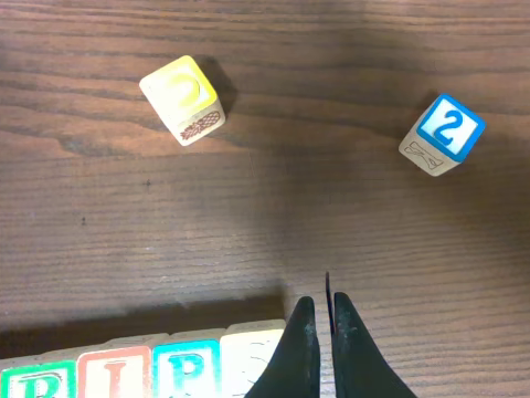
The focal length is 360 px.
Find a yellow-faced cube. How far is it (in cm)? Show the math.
Pixel: (180, 93)
Edges: (163, 67), (206, 133)
Size in pixels = sqrt((206 - 163)**2 + (133 - 67)**2) = 79 px
Real size ~ 3.9 cm
Distance from the camera = focal length * real size / size in pixels = 360 * 3.9 / 79 = 17.8 cm
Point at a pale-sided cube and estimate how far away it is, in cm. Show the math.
Pixel: (443, 136)
Edges: (421, 167), (464, 107)
Size in pixels = sqrt((464 - 421)**2 + (167 - 107)**2) = 74 px
Real size ~ 3.9 cm
Distance from the camera = focal length * real size / size in pixels = 360 * 3.9 / 74 = 19.0 cm
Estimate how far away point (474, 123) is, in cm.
19.1
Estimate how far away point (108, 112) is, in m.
0.20
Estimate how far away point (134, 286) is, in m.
0.19
